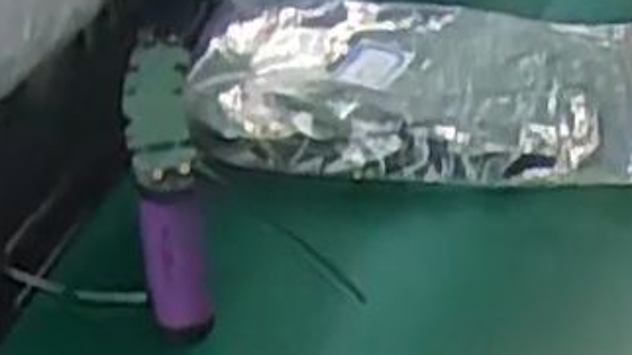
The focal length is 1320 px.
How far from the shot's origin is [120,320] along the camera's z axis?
538 millimetres

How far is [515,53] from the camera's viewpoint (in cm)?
66.7

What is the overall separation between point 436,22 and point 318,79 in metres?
0.089

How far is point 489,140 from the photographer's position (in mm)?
592

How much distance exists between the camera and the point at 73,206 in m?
0.573

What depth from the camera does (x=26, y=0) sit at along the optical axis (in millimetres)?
503

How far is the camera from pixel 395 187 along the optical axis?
586mm

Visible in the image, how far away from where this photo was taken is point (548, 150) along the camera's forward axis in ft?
1.942

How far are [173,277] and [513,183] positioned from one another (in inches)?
6.36

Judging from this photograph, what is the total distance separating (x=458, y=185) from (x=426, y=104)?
2.22 inches

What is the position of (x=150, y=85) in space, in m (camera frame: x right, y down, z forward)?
(-0.067, -0.037, 0.537)

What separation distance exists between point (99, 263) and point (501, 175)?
17.7cm

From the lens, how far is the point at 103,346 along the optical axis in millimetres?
532

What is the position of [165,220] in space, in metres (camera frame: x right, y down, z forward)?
(-0.055, 0.016, 0.495)

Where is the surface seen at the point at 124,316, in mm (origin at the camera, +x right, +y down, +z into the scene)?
(-76, 56, 539)

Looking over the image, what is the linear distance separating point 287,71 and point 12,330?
193mm

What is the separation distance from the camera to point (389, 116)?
1.996ft
